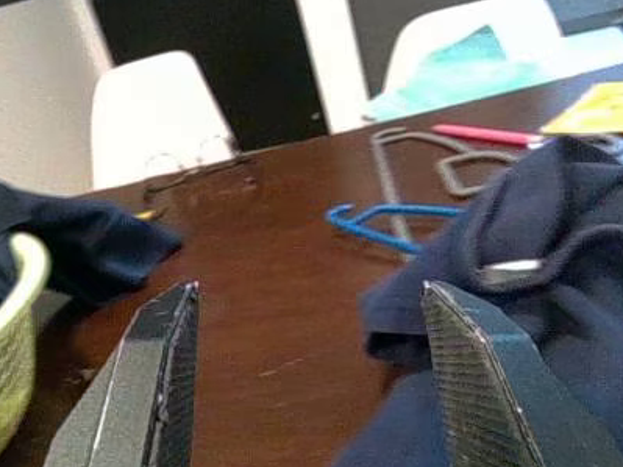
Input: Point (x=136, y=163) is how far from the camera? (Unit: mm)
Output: 1426 mm
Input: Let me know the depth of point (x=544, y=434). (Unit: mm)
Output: 77 mm
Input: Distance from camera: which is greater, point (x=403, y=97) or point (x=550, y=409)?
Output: point (x=403, y=97)
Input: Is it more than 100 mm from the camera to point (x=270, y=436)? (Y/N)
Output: Y
